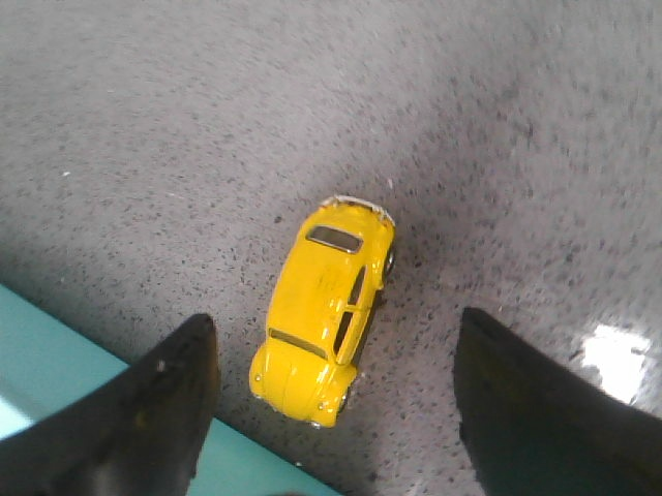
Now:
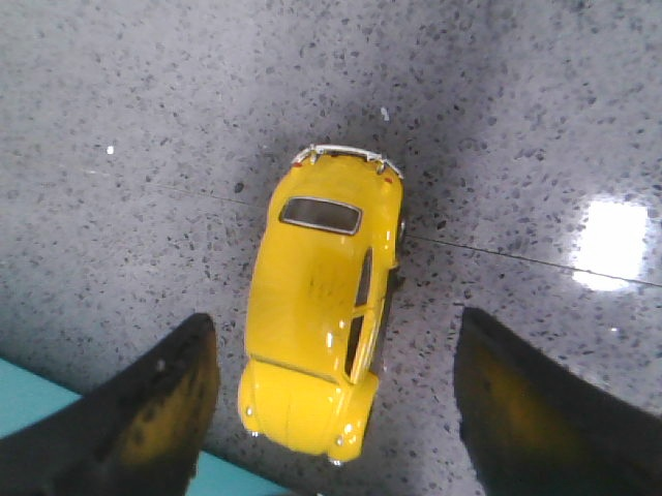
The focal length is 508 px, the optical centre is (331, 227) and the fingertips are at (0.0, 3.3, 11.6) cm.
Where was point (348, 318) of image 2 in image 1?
[341, 310]
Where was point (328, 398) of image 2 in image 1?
[318, 371]
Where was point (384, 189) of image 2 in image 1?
[381, 230]
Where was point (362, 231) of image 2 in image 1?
[360, 253]
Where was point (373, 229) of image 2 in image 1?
[369, 255]
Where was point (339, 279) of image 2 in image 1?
[340, 281]
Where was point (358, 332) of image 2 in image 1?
[347, 325]
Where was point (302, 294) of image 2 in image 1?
[313, 287]
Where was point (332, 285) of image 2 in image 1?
[334, 284]
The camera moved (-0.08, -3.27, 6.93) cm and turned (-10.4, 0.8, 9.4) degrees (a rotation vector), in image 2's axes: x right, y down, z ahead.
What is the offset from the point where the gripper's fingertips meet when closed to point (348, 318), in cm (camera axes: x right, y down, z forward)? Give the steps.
Match in image 1: (341, 310)
Lens distortion: small
Corrected for the turn = (341, 310) rotated by (10.4, -0.8, -9.4) degrees = (340, 215)
Disparity in y = 215 - 318 = -103 px
Pixels from centre = 215 - 227 = -12 px
Depth = (focal length * move down - pixels from centre * move ahead) / disparity = (508 * (-3.27) - (-12) * 6.93) / (-103) = (-1661.16 - (-83.16)) / (-103) = -1578 / (-103) = 15.3 cm
Right of the camera = (x - centre x) * depth / focal length = (348 - 331) * 15.3 / 508 = 0.5 cm
Down from the camera = (y - centre y) * depth / focal length = (318 - 227) * 15.3 / 508 = 2.7 cm
From the fingertips = (right, down, depth) - fingertips = (0.5, 2.7, 15.3) - (0.0, 3.3, 11.6) = (0.5, -0.6, 3.7) cm
Would the fingertips close on that exact spot? no
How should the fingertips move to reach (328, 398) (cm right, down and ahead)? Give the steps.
Match in image 1: (318, 371)
Lens distortion: small
Corrected for the turn = (318, 371) rotated by (10.4, -0.8, -9.4) degrees = (327, 276)
Disparity in y = 276 - 398 = -122 px
Pixels from centre = 276 - 227 = 49 px
Depth = (focal length * move down - pixels from centre * move ahead) / disparity = (508 * (-3.27) - 49 * 6.93) / (-122) = (-1661.16 - 339.57) / (-122) = -2000.73 / (-122) = 16.4 cm
Right of the camera = (x - centre x) * depth / focal length = (328 - 331) * 16.4 / 508 = -0.1 cm
Down from the camera = (y - centre y) * depth / focal length = (398 - 227) * 16.4 / 508 = 5.5 cm
From the fingertips = (right, down, depth) - fingertips = (-0.1, 5.5, 16.4) - (0.0, 3.3, 11.6) = (-0.1, 2.2, 4.8) cm
Would the fingertips close on that exact spot? no
